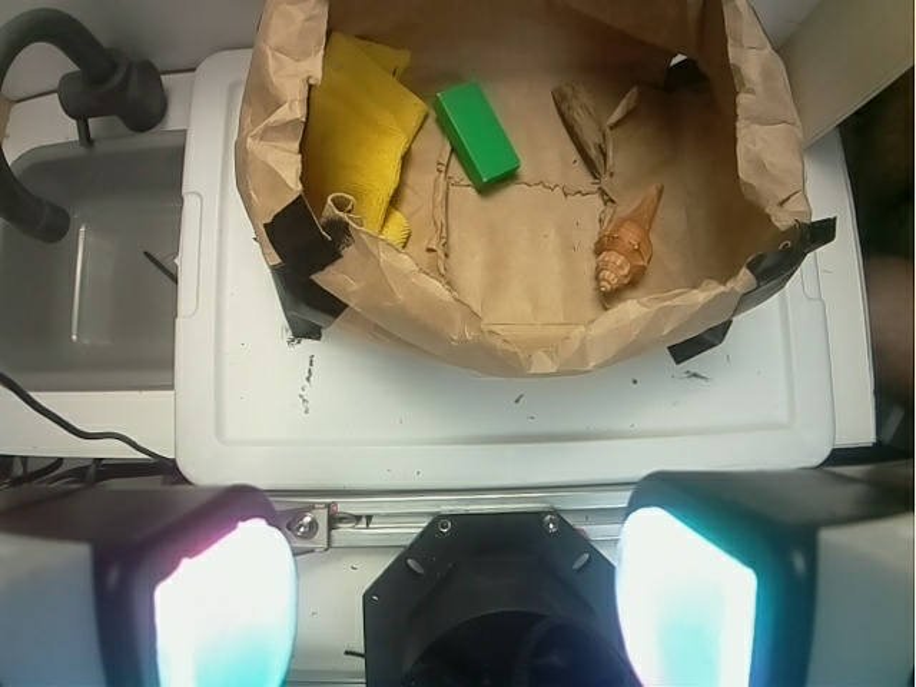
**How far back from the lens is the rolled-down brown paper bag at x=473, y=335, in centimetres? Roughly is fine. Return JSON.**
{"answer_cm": 16}

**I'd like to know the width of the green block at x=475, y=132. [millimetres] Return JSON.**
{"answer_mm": 32}

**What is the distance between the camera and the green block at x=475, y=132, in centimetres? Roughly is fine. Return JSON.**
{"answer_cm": 28}

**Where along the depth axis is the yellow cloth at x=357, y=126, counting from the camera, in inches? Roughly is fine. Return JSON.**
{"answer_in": 11}

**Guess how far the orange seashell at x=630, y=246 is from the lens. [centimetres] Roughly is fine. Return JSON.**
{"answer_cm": 27}

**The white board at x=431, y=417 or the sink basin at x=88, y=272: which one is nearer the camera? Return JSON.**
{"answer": "white board"}

